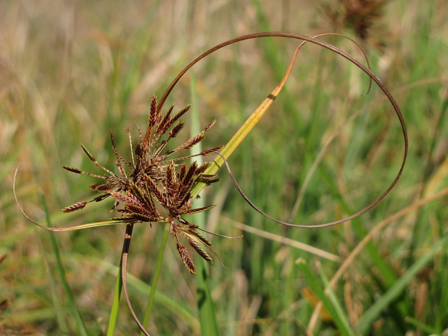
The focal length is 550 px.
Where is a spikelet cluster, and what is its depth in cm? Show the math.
Position in the image: (155, 182)
Endpoints: (128, 128), (194, 273)
Size in the image = sqrt((194 - 128)**2 + (273 - 128)**2) = 159 px
Real size ~ 5.5 cm
Distance = focal length * real size / size in the image = 550 * 5.5 / 159 = 19.0 cm
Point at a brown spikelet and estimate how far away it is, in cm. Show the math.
Position in the image: (199, 210)
Endpoints: (185, 212), (215, 205)
Size in the image = sqrt((215 - 185)**2 + (212 - 205)**2) = 31 px
Real size ~ 1.1 cm
Distance = focal length * real size / size in the image = 550 * 1.1 / 31 = 19.5 cm
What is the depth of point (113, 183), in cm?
19.5
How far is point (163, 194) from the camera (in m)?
0.194
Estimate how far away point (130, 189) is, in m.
0.194
